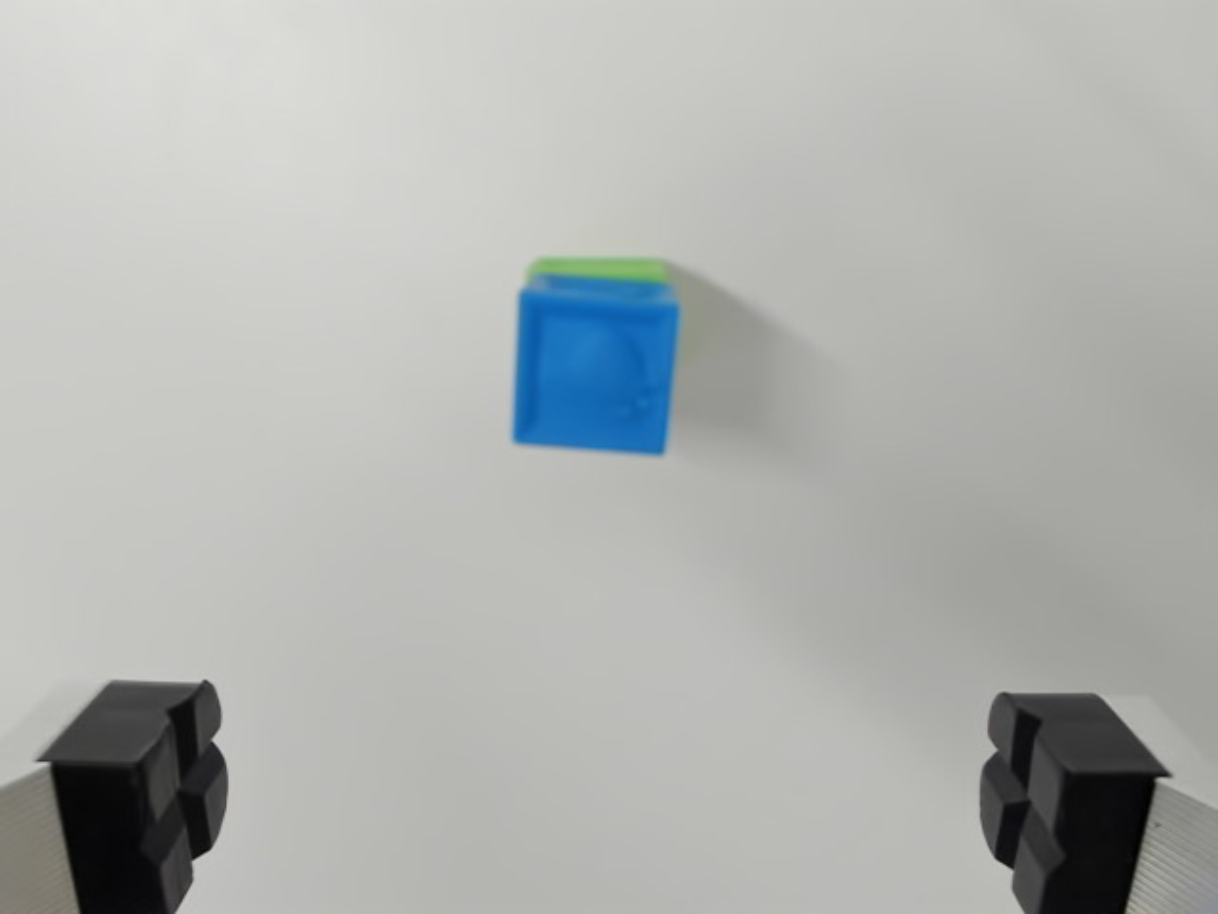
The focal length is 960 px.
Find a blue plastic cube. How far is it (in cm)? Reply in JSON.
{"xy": [598, 337], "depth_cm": 32.4}
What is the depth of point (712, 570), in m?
0.456
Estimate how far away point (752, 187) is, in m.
0.406
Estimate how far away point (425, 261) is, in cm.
41.5
